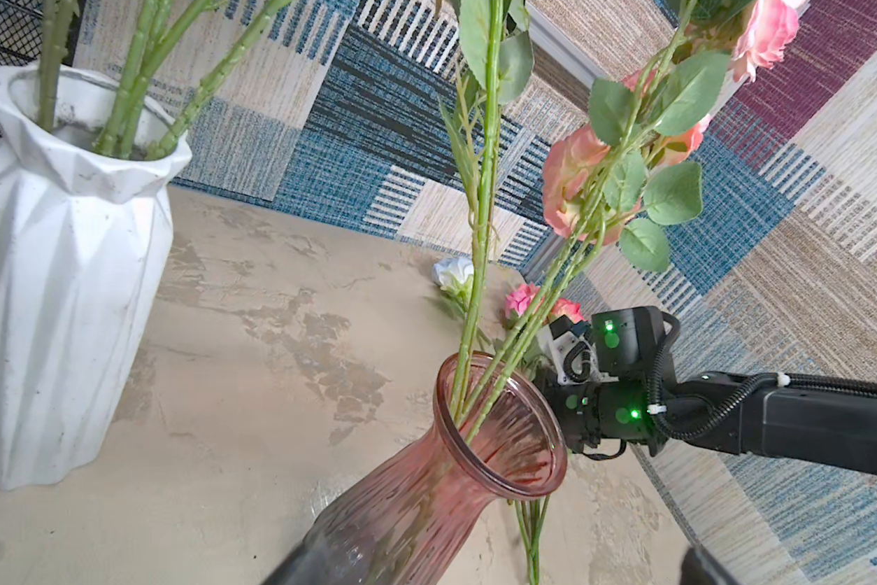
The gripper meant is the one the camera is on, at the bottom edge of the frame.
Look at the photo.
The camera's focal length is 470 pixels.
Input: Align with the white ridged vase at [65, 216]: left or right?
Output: Left, no doubt.
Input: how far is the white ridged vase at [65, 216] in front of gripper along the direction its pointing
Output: 14.1 centimetres.
